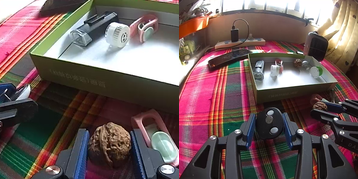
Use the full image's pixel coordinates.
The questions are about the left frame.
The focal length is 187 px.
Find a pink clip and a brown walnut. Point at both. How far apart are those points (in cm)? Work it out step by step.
Pink clip: pixel (143, 27), depth ≈ 21.0 cm
Brown walnut: pixel (109, 148), depth ≈ 10.3 cm
Offset in the image plane ≈ 11.5 cm
Depth offset = 21.0 − 10.3 = 10.7 cm
Straight-line distance = √(offset in the image plane² + depth offset²) = √(11.5² + 10.7²) = 15.7 cm
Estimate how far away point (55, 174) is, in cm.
7.5
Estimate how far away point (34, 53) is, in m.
0.174
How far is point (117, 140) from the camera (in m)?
0.104
